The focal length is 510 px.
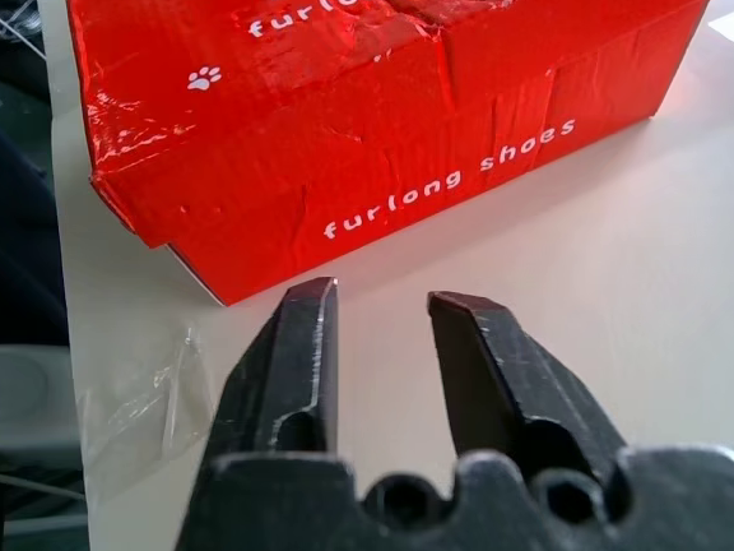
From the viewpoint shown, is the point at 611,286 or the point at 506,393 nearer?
the point at 506,393

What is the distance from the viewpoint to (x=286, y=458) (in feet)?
0.196

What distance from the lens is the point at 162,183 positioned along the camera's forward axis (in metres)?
0.148

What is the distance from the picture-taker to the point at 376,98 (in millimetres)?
159

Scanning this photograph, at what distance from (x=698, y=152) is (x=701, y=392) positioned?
4.28 inches

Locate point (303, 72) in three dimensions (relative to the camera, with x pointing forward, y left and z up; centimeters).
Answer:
(15.1, 1.9, 6.1)

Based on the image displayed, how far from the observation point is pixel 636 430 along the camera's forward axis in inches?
6.25

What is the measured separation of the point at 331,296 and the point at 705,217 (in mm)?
170

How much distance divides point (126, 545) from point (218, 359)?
72mm

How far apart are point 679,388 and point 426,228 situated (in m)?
0.110

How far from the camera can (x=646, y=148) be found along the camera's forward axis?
0.222 meters

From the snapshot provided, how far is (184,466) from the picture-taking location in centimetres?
18.1

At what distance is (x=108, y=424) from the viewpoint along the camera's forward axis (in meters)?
0.196

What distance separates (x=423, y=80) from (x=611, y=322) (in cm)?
10.6

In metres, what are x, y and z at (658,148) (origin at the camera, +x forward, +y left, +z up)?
(0.221, -0.126, 0.055)

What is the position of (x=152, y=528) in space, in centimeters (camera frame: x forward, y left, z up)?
(17.0, 7.5, -8.8)

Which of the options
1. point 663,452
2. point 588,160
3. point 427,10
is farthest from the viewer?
point 588,160

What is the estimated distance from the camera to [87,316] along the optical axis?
0.745 feet

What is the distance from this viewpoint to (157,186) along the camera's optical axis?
14.8cm

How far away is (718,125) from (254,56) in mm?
198

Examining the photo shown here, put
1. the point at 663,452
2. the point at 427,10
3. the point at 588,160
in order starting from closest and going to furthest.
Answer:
the point at 663,452, the point at 427,10, the point at 588,160

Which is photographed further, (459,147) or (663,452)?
(459,147)

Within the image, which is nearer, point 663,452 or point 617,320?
point 663,452
